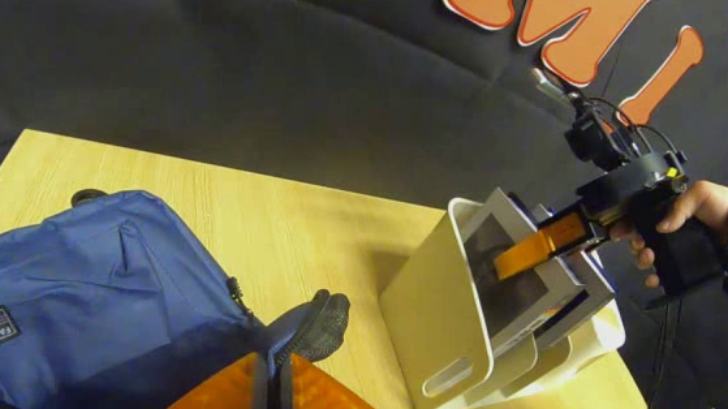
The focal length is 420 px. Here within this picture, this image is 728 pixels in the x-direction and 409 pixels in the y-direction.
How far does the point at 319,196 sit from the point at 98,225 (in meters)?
0.406

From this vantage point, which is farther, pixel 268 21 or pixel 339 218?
pixel 339 218

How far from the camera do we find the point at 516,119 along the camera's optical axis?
0.681 meters

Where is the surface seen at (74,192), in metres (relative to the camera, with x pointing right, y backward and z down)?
(-0.366, -0.440, -0.016)

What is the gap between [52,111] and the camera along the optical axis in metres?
0.450

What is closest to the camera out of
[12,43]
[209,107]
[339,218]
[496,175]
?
[12,43]

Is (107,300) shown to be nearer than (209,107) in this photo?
Yes

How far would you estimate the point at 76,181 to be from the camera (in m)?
0.453

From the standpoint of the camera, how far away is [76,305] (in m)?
0.248

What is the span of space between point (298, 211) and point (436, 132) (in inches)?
10.56

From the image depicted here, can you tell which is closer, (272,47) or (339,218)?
(272,47)

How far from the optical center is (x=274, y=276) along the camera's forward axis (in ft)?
1.628

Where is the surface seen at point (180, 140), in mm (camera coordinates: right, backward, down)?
(-268, -564, -109)

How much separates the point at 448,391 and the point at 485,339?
0.079 metres

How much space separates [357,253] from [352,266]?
0.034 meters

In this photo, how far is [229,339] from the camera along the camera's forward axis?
303 millimetres

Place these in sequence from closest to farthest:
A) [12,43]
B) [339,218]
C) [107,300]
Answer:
[107,300], [12,43], [339,218]

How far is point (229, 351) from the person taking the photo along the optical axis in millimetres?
295

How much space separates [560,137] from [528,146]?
0.247 feet

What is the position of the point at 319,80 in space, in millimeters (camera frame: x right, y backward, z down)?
(-55, -538, -190)

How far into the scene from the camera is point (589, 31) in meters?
0.533

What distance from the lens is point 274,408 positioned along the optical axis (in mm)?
104

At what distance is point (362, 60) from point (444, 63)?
0.121m
